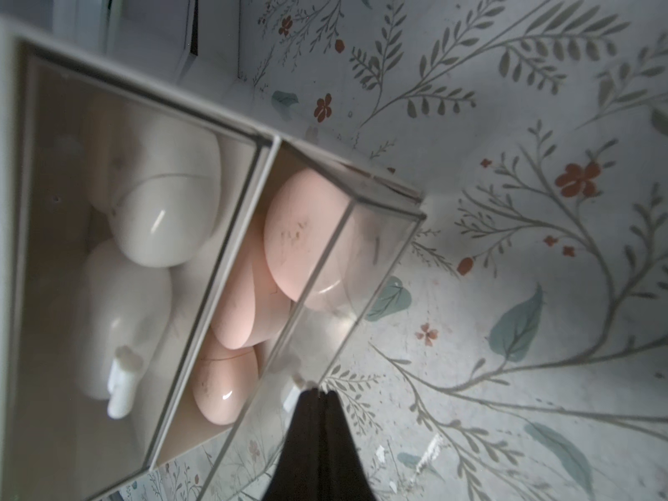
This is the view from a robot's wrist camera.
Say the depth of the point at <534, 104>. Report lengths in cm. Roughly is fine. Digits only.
12
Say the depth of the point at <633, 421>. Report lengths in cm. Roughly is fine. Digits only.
10
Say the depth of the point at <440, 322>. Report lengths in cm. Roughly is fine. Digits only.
14
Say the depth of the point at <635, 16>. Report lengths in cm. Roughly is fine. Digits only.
10
